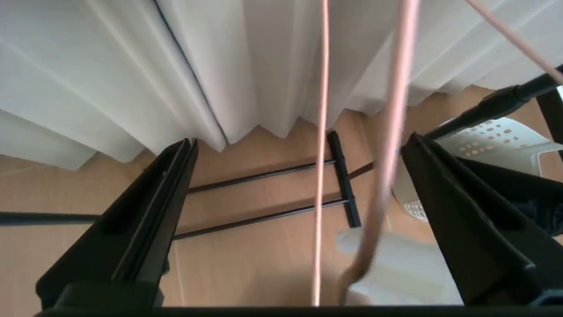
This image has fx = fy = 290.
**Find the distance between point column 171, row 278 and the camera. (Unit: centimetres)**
About 104.9 centimetres

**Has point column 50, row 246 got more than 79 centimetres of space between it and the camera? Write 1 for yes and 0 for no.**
1

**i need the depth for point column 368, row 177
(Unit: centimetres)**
About 117.1 centimetres

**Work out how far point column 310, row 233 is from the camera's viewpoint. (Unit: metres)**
About 1.110 metres

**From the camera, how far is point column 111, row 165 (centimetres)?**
About 113.2 centimetres

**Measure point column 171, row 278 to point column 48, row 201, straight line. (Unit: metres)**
About 0.562 metres

